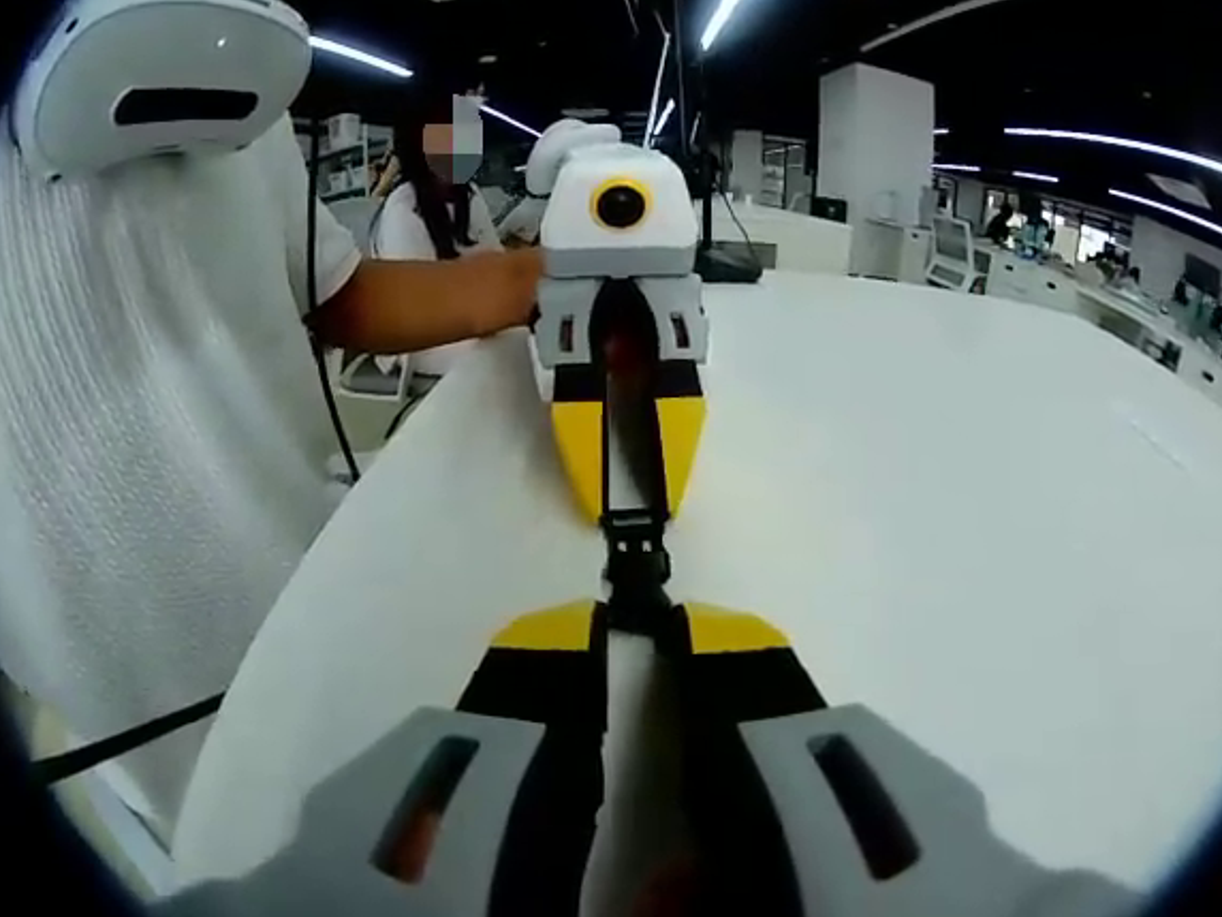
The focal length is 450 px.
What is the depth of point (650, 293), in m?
0.198
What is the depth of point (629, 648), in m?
0.121
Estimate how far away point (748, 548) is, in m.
0.157
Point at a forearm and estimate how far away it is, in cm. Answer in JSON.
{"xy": [400, 306], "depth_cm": 33.4}
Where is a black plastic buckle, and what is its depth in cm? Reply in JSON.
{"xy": [637, 569], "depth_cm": 14.1}
